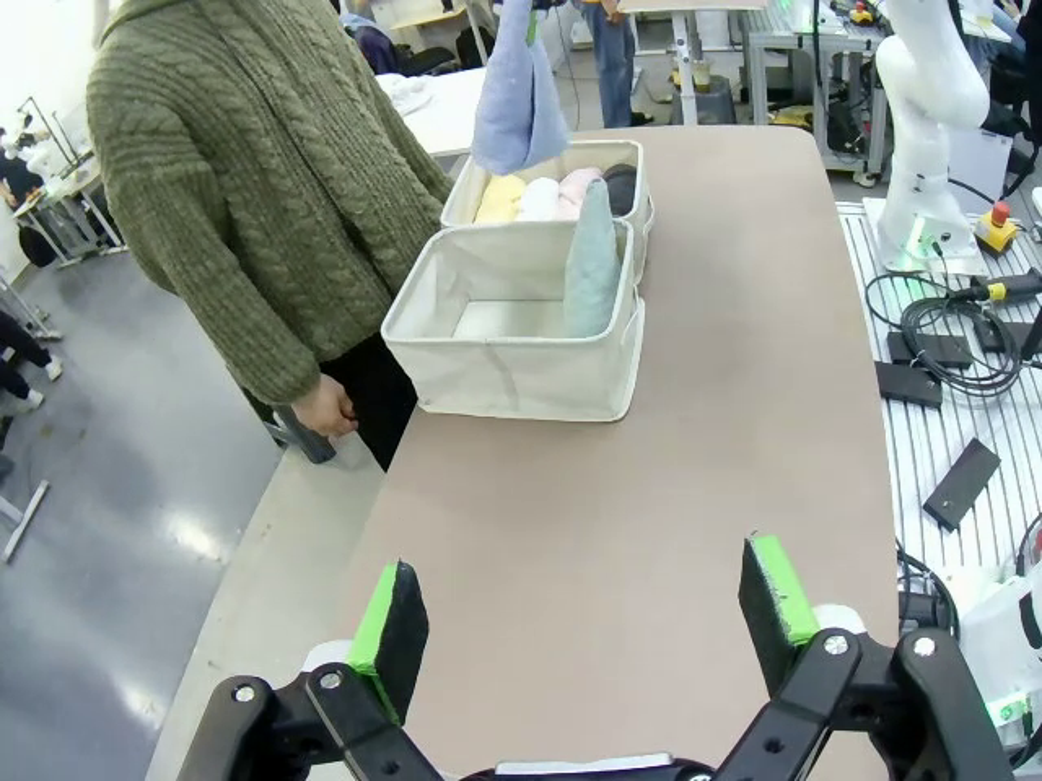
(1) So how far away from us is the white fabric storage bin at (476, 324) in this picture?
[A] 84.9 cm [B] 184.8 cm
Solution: A
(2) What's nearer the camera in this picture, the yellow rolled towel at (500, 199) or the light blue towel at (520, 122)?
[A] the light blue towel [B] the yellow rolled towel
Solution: A
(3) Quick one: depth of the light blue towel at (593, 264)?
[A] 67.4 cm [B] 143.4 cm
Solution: A
